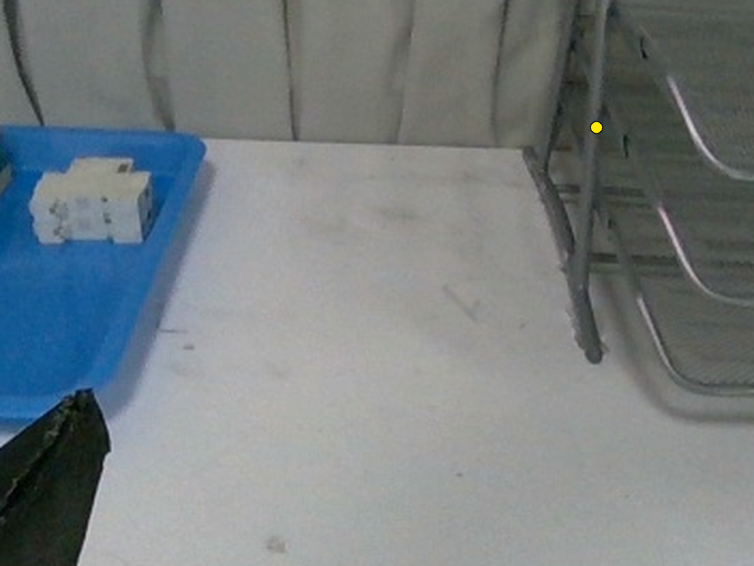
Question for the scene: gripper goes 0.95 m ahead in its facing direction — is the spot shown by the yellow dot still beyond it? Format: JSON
{"result": false}
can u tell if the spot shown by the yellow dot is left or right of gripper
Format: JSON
{"result": "right"}
